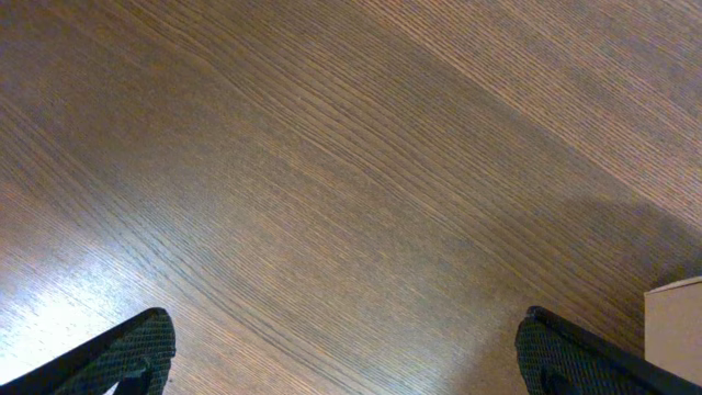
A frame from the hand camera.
the box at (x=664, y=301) horizontal offset from tool tip: 219mm to the right
the box axial distance ahead of gripper: 120mm
